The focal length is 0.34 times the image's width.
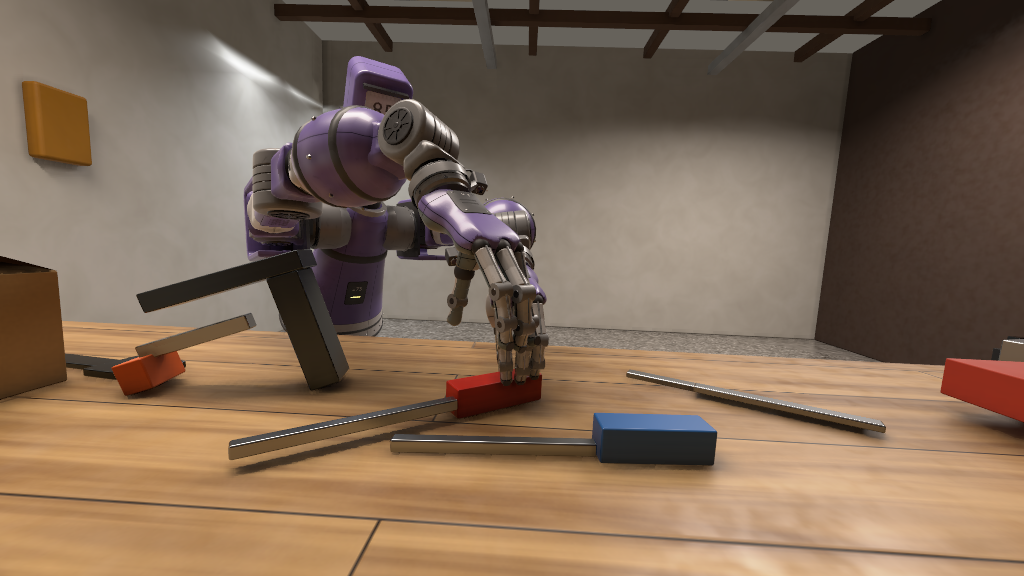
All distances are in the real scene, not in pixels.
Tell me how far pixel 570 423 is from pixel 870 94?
6.141m

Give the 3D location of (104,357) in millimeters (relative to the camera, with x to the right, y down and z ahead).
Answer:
(-577, 98, 536)

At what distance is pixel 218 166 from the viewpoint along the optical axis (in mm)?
3323

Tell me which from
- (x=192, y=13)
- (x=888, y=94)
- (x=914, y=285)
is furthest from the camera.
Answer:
(x=888, y=94)

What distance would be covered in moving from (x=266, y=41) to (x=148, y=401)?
4.813 m

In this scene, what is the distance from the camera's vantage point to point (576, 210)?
4.966 m

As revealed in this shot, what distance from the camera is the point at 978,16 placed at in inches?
130.76

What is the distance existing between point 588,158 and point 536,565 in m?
5.111

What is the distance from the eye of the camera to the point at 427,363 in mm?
570

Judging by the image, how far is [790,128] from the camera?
4.755m

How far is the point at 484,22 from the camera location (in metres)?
3.727

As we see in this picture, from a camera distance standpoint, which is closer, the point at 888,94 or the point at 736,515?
the point at 736,515

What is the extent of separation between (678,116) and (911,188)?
8.056 feet

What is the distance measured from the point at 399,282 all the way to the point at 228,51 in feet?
9.461

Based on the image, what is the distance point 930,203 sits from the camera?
364.7 centimetres

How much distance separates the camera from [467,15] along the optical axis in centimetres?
386.3

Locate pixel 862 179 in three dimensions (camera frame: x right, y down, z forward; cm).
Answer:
(407.8, -126.2, 440.3)

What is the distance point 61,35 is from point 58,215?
40.72 inches

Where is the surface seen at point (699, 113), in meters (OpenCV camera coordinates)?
(2.366, -2.202, 4.777)

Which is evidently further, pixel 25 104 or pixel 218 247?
pixel 218 247

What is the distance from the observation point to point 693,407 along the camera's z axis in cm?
44.9

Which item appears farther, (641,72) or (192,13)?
(641,72)

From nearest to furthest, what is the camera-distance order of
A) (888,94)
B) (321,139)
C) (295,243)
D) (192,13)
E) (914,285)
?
(321,139) → (295,243) → (192,13) → (914,285) → (888,94)
